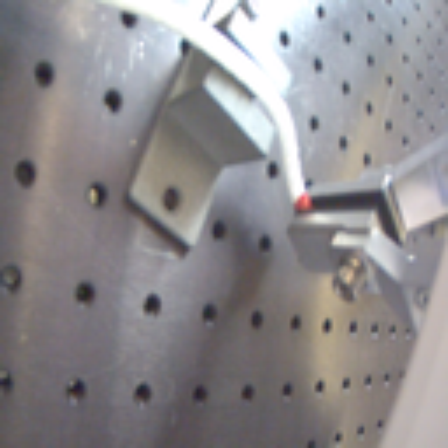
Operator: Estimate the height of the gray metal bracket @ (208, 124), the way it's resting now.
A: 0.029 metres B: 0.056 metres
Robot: A
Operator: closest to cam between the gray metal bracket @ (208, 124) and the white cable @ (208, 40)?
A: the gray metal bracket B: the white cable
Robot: B
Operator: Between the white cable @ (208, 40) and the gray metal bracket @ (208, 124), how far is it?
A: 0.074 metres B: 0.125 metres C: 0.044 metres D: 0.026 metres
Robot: D
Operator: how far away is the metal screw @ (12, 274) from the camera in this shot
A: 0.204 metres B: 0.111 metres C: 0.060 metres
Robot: B
